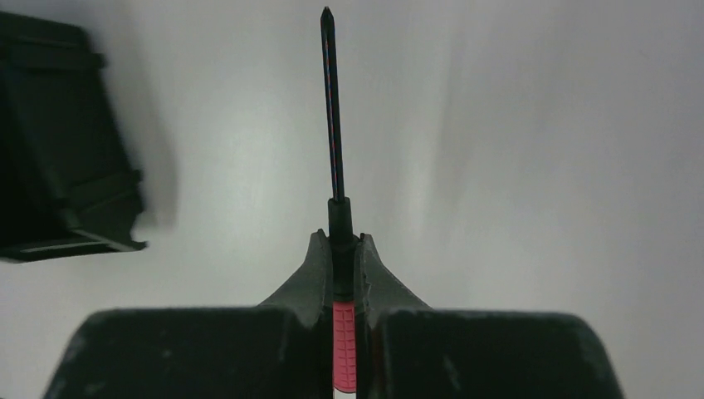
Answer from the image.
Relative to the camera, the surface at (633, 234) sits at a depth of 281 mm.
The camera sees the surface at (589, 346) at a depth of 33 mm.
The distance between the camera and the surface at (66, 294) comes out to 341 mm.
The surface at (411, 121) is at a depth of 268 mm.
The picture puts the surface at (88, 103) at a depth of 262 mm.
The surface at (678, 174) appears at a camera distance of 265 mm.
